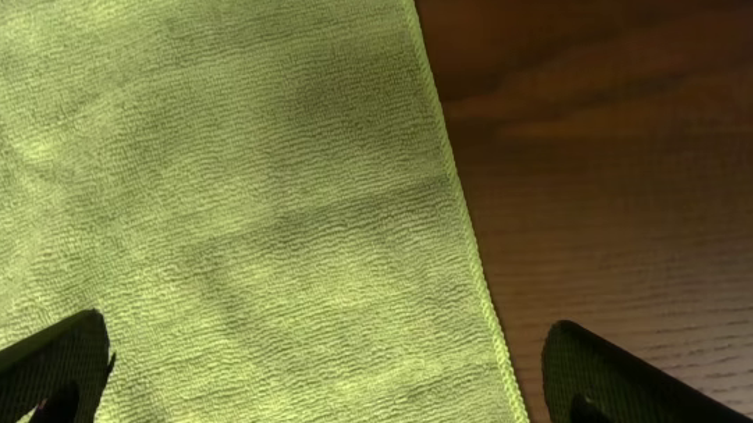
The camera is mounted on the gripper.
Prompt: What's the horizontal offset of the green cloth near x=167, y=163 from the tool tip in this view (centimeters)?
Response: left: 5.7

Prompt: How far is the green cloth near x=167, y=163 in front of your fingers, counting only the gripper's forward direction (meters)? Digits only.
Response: 0.082

